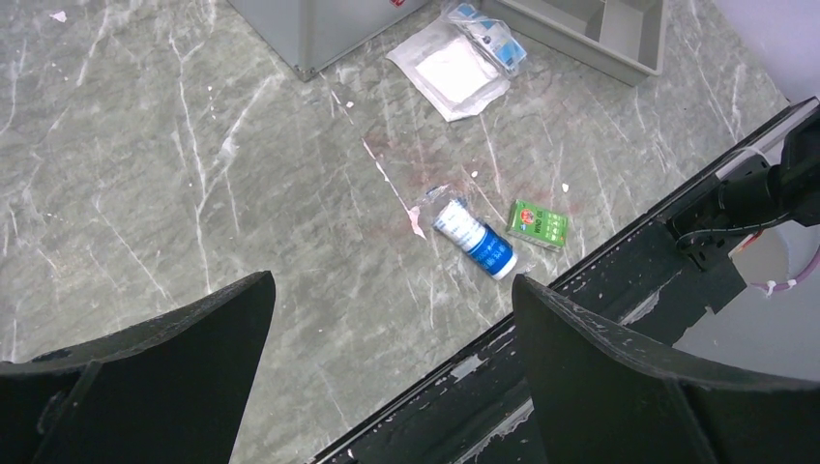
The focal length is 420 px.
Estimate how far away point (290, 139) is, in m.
0.386
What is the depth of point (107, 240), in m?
0.324
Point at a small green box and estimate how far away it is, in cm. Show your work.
Pixel: (537, 224)
Endpoints: (511, 215), (566, 236)
Span in the image = √((566 − 511)² + (236 − 215)²) = 59 px
True span ≈ 5.9 cm
Depth = focal length × true span / span in the image = 420 × 5.9 / 59 = 42.0 cm
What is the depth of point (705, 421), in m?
0.053
